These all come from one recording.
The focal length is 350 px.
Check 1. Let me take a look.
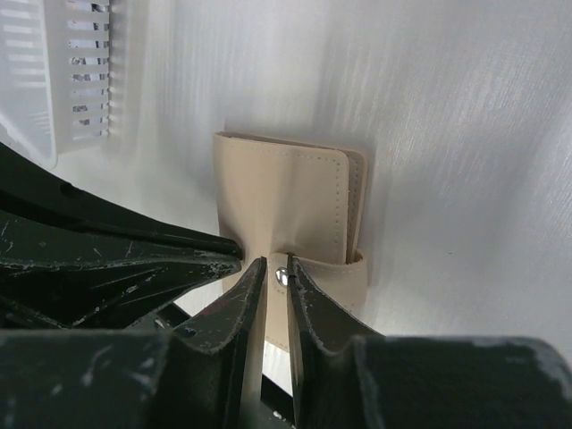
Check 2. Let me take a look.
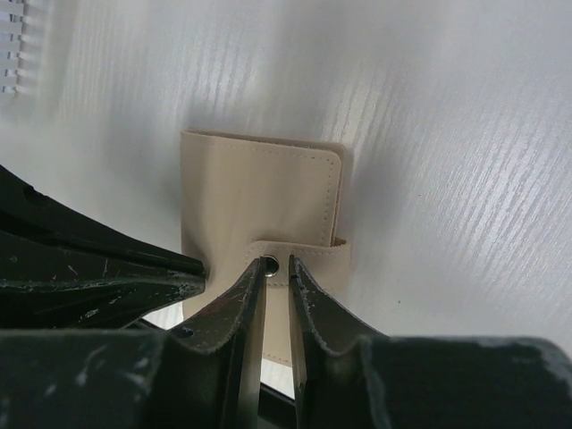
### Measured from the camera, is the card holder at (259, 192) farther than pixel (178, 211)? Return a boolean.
False

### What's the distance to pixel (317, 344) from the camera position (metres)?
0.062 m.

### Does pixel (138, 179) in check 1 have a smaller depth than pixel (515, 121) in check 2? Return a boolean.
False

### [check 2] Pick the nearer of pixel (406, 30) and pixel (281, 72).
Pixel (406, 30).

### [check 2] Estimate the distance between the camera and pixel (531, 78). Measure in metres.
0.120 m.

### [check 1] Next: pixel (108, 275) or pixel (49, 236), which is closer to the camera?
Pixel (49, 236).

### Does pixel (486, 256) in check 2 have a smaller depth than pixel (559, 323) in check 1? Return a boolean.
False

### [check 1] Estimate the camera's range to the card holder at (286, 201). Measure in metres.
0.149 m.

